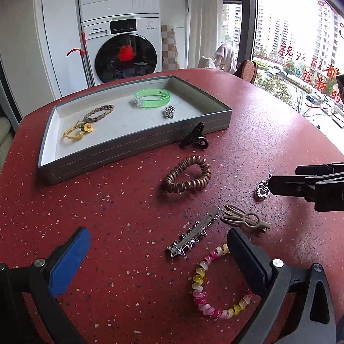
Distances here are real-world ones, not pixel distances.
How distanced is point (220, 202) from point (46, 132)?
0.274 m

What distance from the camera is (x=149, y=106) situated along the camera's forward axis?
28.9 cm

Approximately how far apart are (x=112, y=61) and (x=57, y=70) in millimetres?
419

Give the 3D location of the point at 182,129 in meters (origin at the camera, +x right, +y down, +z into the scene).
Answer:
(0.014, -0.057, 0.217)

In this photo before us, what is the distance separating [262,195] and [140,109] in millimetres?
250

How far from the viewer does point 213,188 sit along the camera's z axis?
18.1 centimetres

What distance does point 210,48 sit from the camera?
37.29 inches

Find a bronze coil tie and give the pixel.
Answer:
(187, 174)

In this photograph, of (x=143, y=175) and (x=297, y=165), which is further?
(x=297, y=165)

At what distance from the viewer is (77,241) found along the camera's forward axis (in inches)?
3.19

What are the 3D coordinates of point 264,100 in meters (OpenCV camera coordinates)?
(0.265, -0.204, 0.380)

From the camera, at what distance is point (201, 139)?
0.218 metres

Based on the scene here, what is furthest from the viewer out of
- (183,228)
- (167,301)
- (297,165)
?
(297,165)

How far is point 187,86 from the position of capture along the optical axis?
1.048 ft

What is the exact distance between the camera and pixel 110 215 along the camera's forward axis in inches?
6.08

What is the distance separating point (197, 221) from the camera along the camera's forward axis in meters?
0.152

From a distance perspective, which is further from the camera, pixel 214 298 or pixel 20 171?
pixel 20 171

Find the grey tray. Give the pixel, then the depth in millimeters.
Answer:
(103, 158), 189 millimeters

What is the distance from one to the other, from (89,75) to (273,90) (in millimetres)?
4888
